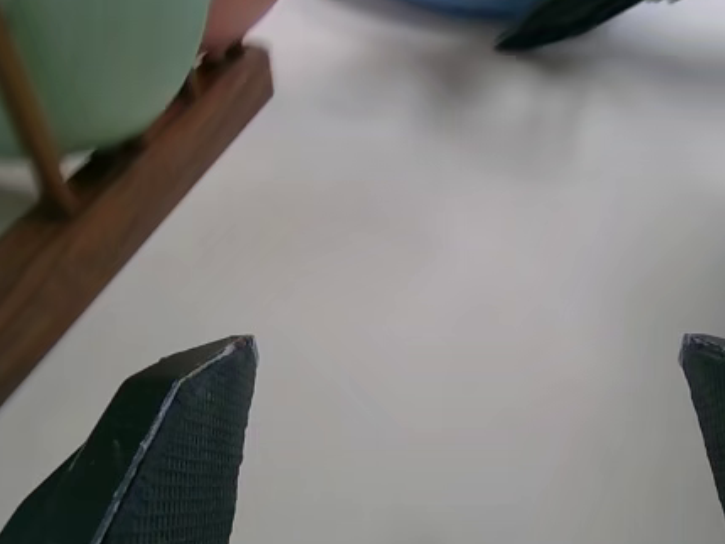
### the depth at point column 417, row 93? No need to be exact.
29 centimeters.

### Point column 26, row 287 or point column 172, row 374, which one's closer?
Point column 172, row 374.

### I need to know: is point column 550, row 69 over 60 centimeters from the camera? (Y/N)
N.

